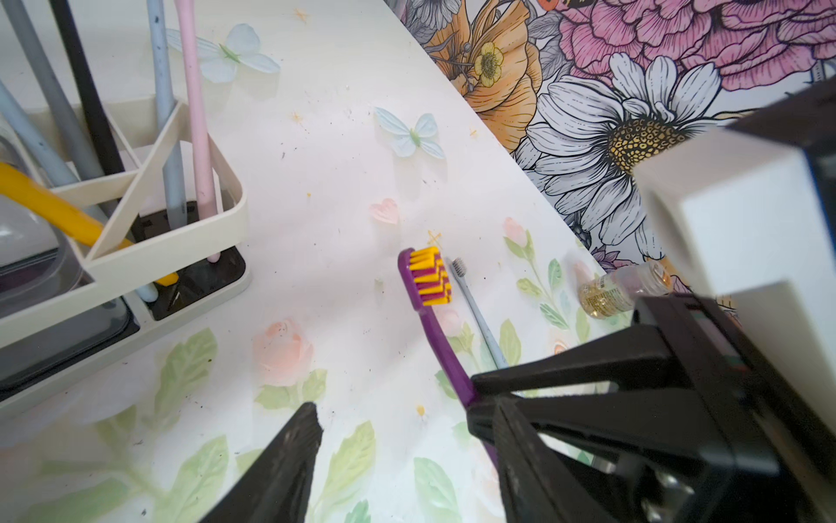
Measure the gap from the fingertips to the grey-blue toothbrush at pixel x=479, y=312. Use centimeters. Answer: About 25.4 cm from the grey-blue toothbrush at pixel x=479, y=312.
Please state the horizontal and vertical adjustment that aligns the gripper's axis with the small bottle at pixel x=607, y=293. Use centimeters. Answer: Aligning the claw with the small bottle at pixel x=607, y=293 in the end effector's frame takes 26.6 cm to the right and 13.5 cm down.
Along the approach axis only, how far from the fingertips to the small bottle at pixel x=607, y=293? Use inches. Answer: Estimated 10.4 in.
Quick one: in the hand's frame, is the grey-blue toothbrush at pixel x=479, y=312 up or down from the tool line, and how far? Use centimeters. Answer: In the tool frame, the vertical correction needed to align with the grey-blue toothbrush at pixel x=479, y=312 is 12.1 cm down.
